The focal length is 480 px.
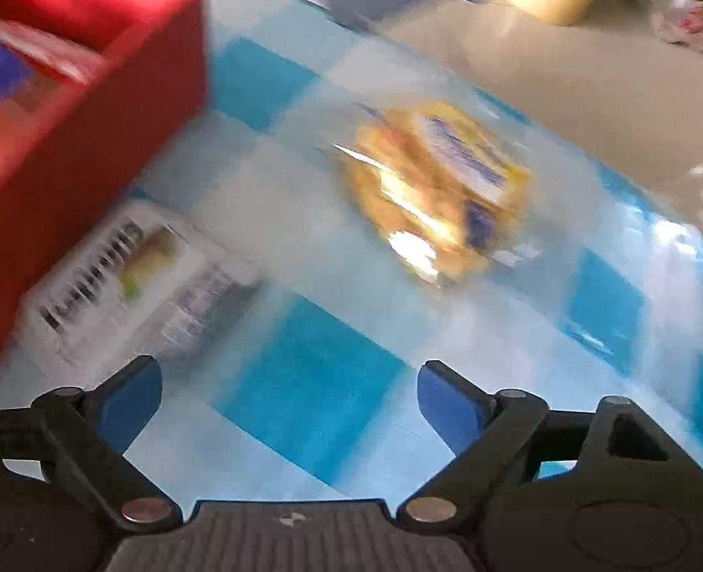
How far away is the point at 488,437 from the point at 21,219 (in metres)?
0.15

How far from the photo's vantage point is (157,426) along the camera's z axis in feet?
0.52

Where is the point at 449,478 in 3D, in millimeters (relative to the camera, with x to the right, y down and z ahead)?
(16, 30, 72)

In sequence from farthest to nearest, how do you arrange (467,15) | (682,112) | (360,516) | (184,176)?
(682,112)
(467,15)
(184,176)
(360,516)

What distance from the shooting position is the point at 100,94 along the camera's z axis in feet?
0.45

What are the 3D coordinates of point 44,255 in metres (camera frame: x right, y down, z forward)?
(-0.111, -0.010, 0.151)

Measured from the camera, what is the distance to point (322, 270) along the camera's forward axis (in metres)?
0.19

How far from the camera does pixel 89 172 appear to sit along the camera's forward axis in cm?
15.6

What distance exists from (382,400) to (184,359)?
0.246 ft

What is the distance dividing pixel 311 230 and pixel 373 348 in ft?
0.18

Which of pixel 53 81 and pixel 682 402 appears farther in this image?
pixel 682 402

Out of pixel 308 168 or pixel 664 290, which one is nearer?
pixel 308 168

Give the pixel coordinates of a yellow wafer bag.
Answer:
[441,181]

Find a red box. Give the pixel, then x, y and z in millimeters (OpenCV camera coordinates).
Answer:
(48, 157), at (-96, -41, 129)

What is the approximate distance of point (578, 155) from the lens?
26.3 centimetres

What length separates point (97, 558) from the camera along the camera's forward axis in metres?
0.05

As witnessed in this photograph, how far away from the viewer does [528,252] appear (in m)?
0.22

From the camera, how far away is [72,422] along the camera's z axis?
3.11 inches

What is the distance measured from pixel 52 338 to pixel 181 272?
53 mm
